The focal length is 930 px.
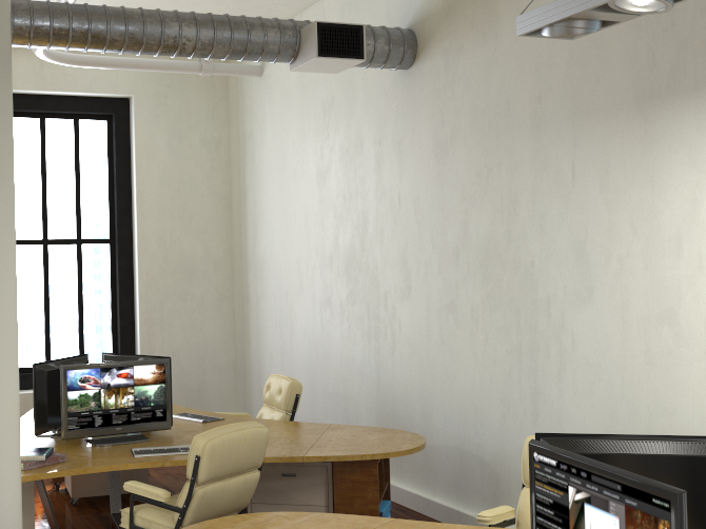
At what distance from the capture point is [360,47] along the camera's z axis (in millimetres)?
6842

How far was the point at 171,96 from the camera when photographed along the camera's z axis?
34.9 ft

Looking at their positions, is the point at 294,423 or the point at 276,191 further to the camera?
the point at 276,191

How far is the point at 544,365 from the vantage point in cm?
615

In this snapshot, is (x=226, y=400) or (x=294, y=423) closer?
(x=294, y=423)

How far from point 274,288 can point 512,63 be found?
4.30 m

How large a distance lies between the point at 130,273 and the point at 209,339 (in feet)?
3.96

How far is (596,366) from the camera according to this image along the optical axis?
5.74 m

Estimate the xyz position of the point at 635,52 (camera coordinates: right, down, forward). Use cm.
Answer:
(154, -117, 542)

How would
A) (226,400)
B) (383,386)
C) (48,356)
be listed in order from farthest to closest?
(226,400) → (48,356) → (383,386)

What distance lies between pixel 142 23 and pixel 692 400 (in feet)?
13.6

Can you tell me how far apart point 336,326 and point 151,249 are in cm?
293

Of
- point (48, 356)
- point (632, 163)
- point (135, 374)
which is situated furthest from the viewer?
point (48, 356)

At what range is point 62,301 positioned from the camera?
17874mm

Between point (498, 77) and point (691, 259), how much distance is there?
1.99 m

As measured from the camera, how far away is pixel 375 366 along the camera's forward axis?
8038 millimetres

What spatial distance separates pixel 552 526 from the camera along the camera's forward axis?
10.5 feet

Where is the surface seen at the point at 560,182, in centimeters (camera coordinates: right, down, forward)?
(125, -50, 598)

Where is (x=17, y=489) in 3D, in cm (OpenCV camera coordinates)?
(-135, 91, 362)

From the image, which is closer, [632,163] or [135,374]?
[632,163]

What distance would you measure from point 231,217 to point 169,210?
0.77 m

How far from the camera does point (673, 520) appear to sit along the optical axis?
8.60 feet

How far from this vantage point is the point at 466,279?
6.86m
